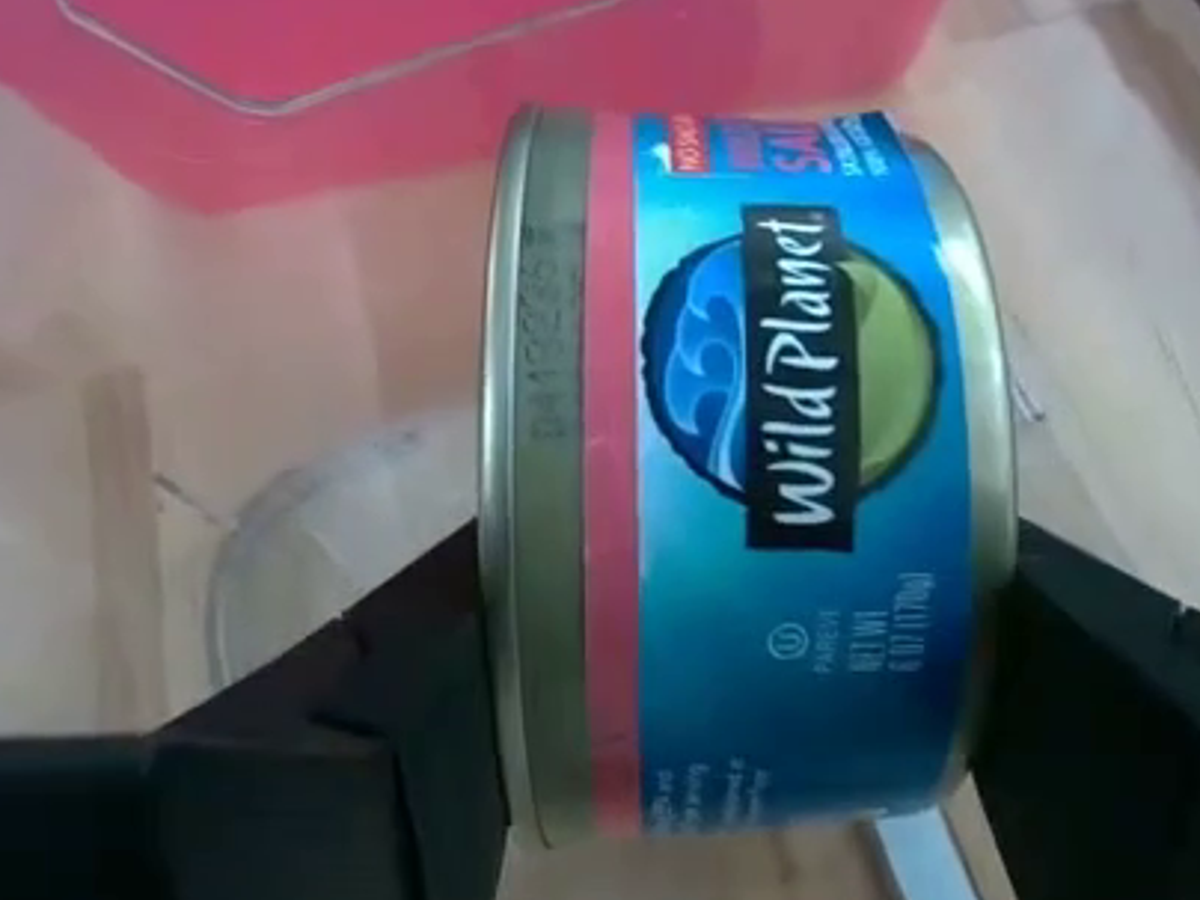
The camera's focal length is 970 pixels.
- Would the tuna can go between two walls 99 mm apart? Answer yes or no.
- yes
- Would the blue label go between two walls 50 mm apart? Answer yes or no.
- yes
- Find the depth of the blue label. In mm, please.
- 79 mm
